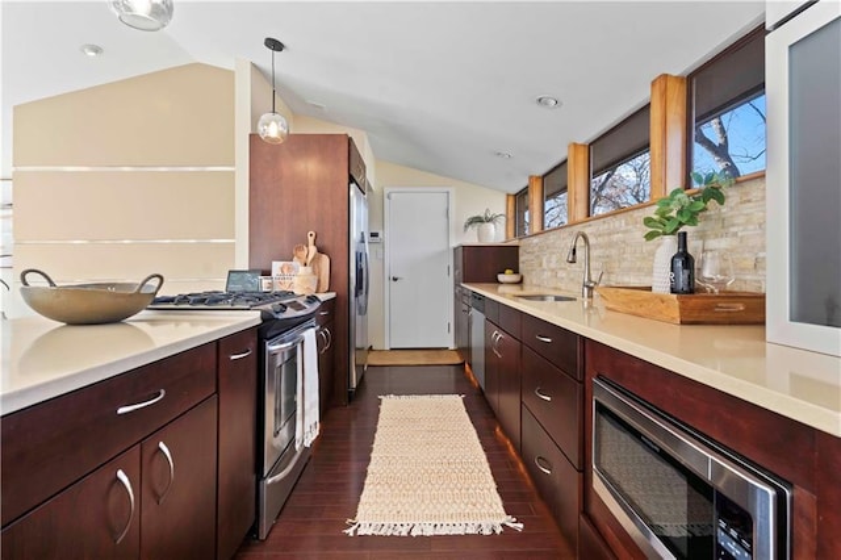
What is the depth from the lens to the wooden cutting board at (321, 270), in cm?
302.5
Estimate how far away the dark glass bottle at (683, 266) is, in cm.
136.9
